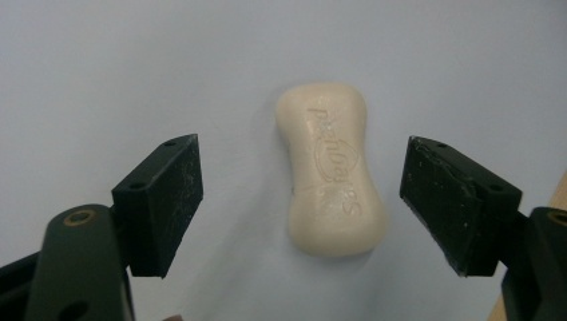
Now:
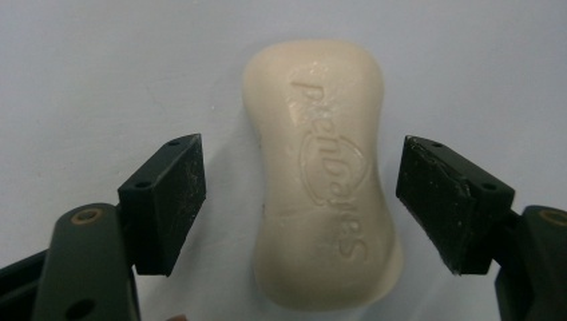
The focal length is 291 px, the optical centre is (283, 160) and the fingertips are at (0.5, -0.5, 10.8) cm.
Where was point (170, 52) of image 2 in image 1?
[224, 94]
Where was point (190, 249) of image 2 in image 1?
[242, 224]
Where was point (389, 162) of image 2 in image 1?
[381, 161]
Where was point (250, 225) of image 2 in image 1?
[282, 207]
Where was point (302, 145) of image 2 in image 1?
[316, 146]
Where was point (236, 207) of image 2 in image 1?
[272, 195]
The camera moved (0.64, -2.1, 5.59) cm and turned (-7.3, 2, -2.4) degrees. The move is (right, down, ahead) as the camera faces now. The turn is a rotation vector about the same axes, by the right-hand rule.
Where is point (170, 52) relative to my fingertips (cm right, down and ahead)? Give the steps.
Match in image 1: (224, 94)
Lens distortion: small
With the camera's turn undone = (224, 94) rotated by (7.3, -2, 2.4) degrees = (215, 50)
Shift in x = 215 − 170 = 45 px
Pixels from centre = 215 − 283 = -68 px
Depth = (focal length × move right − pixels from centre × move ahead) ÷ shift = (291 × 0.64 − (-68) × 5.59) ÷ 45 = (186.24 − (-380.12)) ÷ 45 = 566.36 ÷ 45 = 12.6 cm
Right of the camera = (x − centre x) × depth ÷ focal length = (170 − 283) × 12.6 ÷ 291 = -4.9 cm
Down from the camera = (y − centre y) × depth ÷ focal length = (52 − 160) × 12.6 ÷ 291 = -4.7 cm
Offset = (right, down, depth) − fingertips = (-4.9, -4.7, 12.6) − (0.5, -0.5, 10.8) = (-5.4, -4.2, 1.8) cm
Between the fingers? no
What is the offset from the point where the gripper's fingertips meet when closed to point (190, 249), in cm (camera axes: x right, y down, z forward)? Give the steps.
Match in image 1: (242, 224)
Lens distortion: small
With the camera's turn undone = (242, 224) rotated by (7.3, -2, 2.4) degrees = (231, 184)
Shift in y = 184 − 249 = -65 px
Pixels from centre = 184 − 160 = 24 px
Depth = (focal length × move down − pixels from centre × move ahead) ÷ shift = (291 × (-2.1) − 24 × 5.59) ÷ (-65) = (-611.1 − 134.16) ÷ (-65) = -745.26 ÷ (-65) = 11.5 cm
Right of the camera = (x − centre x) × depth ÷ focal length = (190 − 283) × 11.5 ÷ 291 = -3.7 cm
Down from the camera = (y − centre y) × depth ÷ focal length = (249 − 160) × 11.5 ÷ 291 = 3.5 cm
Offset = (right, down, depth) − fingertips = (-3.7, 3.5, 11.5) − (0.5, -0.5, 10.8) = (-4.2, 4.0, 0.7) cm
Between the fingers? no
